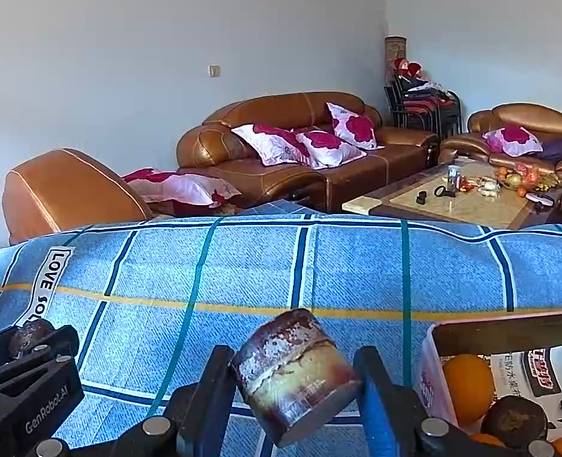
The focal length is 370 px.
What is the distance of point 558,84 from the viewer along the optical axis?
9.092ft

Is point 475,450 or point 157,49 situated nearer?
point 475,450

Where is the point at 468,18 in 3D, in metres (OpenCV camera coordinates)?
(2.017, -2.363, 3.204)

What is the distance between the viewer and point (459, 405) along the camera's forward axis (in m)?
0.16

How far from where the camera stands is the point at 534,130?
2773 millimetres

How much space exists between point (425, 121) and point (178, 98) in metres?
2.39

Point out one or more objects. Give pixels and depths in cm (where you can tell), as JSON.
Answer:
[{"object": "tilted brown-and-cream cylinder", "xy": [296, 384], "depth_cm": 9.0}, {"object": "dark round fruit", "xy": [516, 420], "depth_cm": 13.6}, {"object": "open pink tin box", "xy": [437, 345]}]

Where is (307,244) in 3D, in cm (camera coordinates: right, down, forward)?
(2.0, 1.2, 28.0)

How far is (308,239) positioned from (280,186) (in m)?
1.63

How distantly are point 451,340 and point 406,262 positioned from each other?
3.00 inches

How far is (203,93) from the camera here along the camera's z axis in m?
2.48

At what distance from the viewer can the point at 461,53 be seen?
11.139ft

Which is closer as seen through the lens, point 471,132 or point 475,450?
point 475,450

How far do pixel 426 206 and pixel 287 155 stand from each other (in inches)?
38.50

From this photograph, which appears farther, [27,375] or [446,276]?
[446,276]

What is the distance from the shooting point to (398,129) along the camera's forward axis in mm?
3240

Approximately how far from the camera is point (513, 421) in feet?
0.45

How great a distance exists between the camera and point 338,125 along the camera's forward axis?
110.62 inches
